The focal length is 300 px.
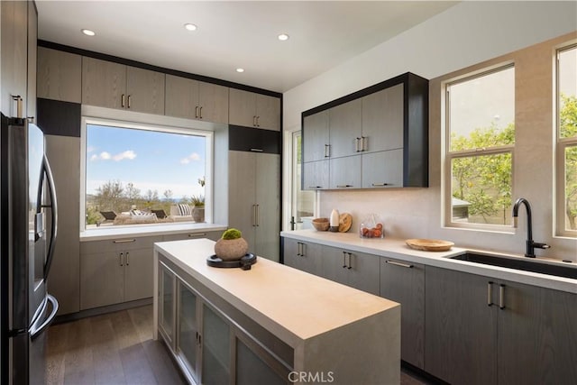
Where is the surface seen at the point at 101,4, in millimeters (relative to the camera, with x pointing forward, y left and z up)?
(2412, 1529, 1540)

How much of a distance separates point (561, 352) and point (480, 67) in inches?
78.6

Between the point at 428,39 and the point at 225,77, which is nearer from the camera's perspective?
the point at 428,39

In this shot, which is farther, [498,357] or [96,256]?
[96,256]

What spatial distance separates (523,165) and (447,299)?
1.10 metres

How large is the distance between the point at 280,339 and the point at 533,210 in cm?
201

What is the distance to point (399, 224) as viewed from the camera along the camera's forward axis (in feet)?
9.48

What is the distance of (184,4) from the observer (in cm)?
242

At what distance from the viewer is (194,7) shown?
8.11 feet

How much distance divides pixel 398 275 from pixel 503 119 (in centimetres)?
145

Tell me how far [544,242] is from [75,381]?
3.36 meters

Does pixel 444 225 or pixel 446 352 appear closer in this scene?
pixel 446 352

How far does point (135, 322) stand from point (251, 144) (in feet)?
8.48

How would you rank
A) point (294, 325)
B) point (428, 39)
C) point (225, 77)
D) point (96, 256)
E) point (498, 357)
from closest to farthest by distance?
point (294, 325)
point (498, 357)
point (428, 39)
point (96, 256)
point (225, 77)

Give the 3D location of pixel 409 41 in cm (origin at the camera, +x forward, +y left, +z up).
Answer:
(280, -115, 143)

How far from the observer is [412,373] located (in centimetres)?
214

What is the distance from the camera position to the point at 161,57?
3348 millimetres

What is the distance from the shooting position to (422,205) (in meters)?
2.70

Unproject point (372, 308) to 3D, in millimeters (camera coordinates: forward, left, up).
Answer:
(1140, -326, -449)

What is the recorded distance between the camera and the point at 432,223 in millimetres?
2617

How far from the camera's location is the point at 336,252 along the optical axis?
2.74 metres

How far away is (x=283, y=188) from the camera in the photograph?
177 inches

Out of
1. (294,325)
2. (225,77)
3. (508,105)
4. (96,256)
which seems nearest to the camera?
(294,325)
